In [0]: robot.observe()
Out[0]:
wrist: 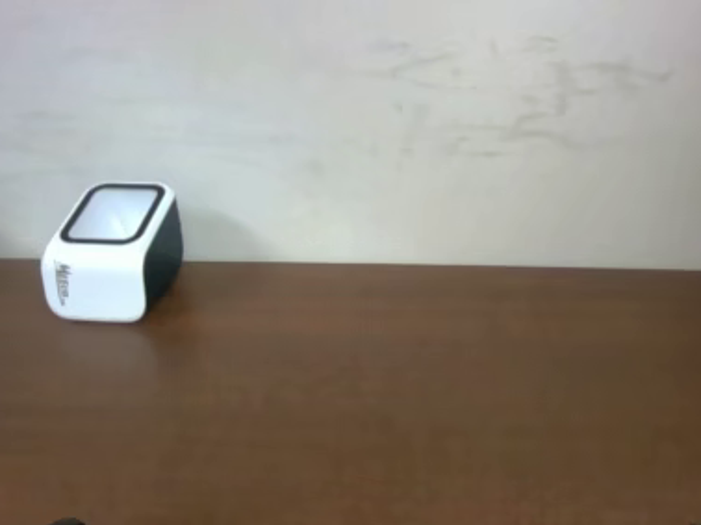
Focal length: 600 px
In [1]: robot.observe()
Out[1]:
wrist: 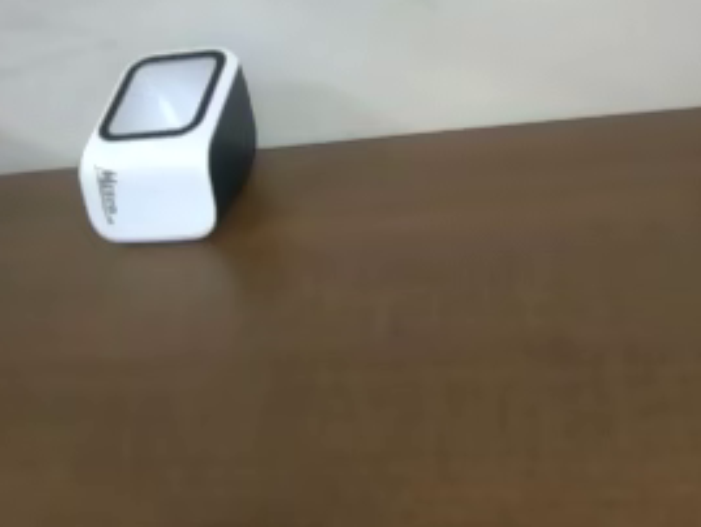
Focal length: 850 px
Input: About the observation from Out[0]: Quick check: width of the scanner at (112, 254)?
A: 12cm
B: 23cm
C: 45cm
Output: A: 12cm
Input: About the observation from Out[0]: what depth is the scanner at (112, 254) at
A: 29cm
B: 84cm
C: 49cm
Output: C: 49cm
